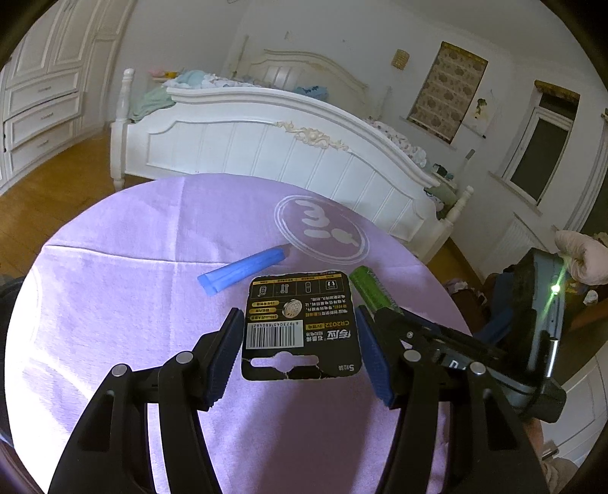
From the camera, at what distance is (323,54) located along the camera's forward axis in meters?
2.005

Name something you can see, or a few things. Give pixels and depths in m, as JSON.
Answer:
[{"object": "black battery card", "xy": [300, 326], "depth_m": 0.113}, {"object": "blue wrapper", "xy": [243, 272], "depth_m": 0.223}, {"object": "purple tablecloth", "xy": [113, 285], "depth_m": 0.155}]

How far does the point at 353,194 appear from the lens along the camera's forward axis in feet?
3.531

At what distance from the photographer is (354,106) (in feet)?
7.961

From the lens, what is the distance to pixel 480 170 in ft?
5.775

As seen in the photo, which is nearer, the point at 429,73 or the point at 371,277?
the point at 371,277

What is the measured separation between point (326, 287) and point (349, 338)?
3.3 centimetres

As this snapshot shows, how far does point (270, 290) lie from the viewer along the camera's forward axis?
0.431 ft

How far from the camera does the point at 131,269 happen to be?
0.175 metres

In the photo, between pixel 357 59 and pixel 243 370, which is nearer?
pixel 243 370

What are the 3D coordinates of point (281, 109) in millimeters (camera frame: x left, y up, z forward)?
(66, 580, 812)

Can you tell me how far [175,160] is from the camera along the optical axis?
0.931 metres

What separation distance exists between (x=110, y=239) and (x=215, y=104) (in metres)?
0.853

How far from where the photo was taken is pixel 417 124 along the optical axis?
227.1 centimetres

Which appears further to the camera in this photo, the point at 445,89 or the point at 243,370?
the point at 445,89

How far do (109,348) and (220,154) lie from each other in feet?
3.216

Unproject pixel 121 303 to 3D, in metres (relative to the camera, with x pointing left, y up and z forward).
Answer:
(0.145, -0.041, 0.149)

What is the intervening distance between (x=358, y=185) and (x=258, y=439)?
1073mm
